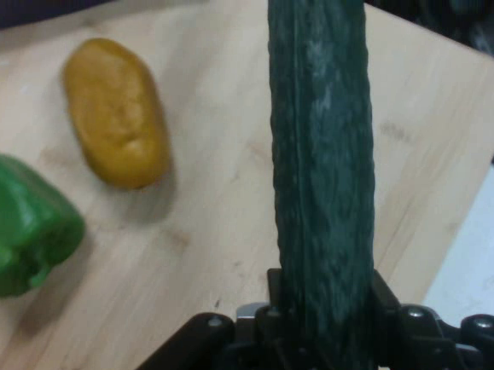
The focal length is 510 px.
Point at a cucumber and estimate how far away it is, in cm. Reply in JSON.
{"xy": [320, 170], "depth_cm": 14.4}
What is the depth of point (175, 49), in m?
0.355
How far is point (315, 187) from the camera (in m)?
0.145
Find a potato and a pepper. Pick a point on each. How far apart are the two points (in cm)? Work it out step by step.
Potato: pixel (116, 112), depth ~ 29.1 cm
Pepper: pixel (16, 221), depth ~ 28.1 cm
Offset in the image plane ~ 7.9 cm
Depth offset = 29.1 - 28.1 = 1.0 cm
Distance = sqrt(offset in the image plane**2 + depth offset**2) = sqrt(7.9**2 + 1.0**2) = 8.0 cm
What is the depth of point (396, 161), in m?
0.333
